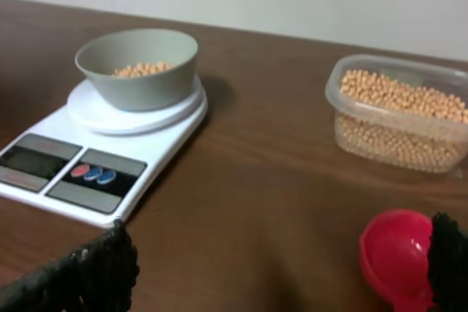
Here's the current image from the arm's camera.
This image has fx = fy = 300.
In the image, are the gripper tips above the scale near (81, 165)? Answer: no
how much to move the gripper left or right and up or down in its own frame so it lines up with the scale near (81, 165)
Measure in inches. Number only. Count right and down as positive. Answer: -7.3, 2.4
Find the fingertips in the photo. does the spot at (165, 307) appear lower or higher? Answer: lower
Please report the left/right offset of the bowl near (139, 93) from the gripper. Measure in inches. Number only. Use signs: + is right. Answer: -5.1
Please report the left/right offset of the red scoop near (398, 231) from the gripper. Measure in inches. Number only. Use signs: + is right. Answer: 3.6
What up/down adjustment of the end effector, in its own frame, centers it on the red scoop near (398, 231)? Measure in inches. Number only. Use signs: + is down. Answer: 3.1
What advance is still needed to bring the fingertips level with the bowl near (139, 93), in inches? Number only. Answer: 7.8
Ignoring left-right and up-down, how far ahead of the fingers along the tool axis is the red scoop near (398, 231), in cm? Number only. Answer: 10.5
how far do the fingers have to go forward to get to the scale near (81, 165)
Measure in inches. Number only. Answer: 6.8
